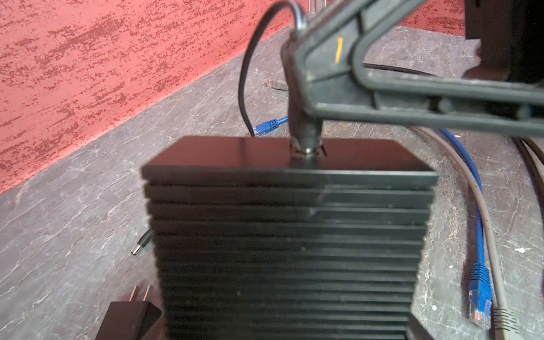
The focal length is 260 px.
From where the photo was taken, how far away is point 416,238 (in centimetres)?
5.8

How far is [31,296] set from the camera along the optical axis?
0.879 ft

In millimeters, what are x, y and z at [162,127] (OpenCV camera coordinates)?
(-175, -65, 422)

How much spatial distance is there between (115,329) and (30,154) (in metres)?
0.341

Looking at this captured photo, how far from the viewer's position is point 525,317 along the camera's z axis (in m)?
0.189

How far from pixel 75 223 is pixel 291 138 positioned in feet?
1.171

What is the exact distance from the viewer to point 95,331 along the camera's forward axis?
23.7cm

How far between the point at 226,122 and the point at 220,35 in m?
0.240

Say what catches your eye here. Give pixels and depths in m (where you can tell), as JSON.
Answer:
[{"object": "switch", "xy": [287, 247]}, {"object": "plug", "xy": [303, 133], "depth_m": 0.060}]

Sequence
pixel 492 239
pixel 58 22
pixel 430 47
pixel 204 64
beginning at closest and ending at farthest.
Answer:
pixel 492 239 → pixel 58 22 → pixel 430 47 → pixel 204 64

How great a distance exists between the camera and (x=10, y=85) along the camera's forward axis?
1.163ft

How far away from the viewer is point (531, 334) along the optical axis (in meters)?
0.182

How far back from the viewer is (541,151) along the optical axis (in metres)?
0.262

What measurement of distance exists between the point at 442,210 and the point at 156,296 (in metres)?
0.284

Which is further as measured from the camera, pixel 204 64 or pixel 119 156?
pixel 204 64

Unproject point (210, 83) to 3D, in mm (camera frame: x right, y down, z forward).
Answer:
(-115, -155, 490)

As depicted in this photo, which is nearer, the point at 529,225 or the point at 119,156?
the point at 529,225

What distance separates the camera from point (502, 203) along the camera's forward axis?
0.808ft
